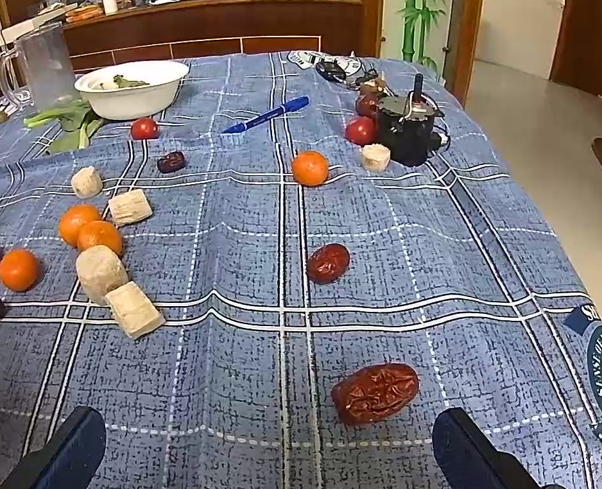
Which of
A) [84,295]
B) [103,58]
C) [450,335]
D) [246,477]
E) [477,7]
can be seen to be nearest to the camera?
[246,477]

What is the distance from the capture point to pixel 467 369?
0.659 feet

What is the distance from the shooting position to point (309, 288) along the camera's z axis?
0.25 metres

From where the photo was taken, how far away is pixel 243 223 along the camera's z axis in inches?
11.90

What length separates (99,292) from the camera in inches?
9.03

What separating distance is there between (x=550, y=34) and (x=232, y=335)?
183.43 inches

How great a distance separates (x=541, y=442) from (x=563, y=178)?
230.8 cm

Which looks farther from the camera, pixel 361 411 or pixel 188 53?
pixel 188 53

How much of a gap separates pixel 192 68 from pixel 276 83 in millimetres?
170

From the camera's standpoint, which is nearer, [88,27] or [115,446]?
[115,446]

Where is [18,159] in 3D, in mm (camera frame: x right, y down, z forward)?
(-343, -118, 388)

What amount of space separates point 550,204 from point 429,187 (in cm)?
178.1

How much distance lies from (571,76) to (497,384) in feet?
15.88

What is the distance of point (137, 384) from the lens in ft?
0.64

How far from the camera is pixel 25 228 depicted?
0.30 metres

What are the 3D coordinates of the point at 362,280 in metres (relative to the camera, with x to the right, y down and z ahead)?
(0.041, 0.024, 0.260)

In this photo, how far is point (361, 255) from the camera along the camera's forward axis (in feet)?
0.91

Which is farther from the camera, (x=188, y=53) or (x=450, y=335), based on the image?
(x=188, y=53)

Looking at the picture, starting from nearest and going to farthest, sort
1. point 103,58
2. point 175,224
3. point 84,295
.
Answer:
1. point 84,295
2. point 175,224
3. point 103,58

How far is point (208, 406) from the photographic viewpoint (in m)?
0.19

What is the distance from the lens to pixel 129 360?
0.21 metres

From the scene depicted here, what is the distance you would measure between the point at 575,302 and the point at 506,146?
2.24 m

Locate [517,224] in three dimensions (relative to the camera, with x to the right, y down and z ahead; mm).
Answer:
(179, -21, 291)
